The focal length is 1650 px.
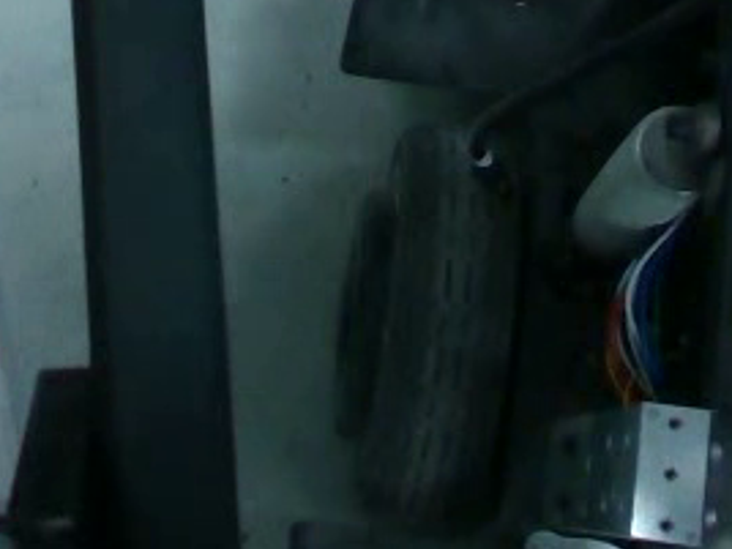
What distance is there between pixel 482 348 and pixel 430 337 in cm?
2.0

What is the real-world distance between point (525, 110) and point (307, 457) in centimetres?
29.9

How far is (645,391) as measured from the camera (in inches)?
23.69

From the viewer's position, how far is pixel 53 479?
15.6 centimetres

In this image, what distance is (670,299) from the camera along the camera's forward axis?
1.968 feet

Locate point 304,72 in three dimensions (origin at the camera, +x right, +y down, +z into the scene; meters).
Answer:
(-0.034, -0.112, 0.914)

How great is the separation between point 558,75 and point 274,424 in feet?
1.033

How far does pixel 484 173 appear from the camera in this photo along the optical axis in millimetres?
647

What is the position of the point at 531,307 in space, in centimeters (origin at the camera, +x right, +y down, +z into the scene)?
(6.4, 1.3, 65.3)

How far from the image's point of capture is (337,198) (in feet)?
2.968

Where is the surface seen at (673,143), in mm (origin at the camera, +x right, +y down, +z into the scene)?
(106, -46, 589)

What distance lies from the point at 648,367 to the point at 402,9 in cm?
17.7

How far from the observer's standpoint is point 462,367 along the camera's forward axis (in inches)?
25.15

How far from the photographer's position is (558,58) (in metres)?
0.672

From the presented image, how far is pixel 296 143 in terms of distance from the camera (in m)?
0.907

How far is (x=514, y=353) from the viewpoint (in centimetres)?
65.2
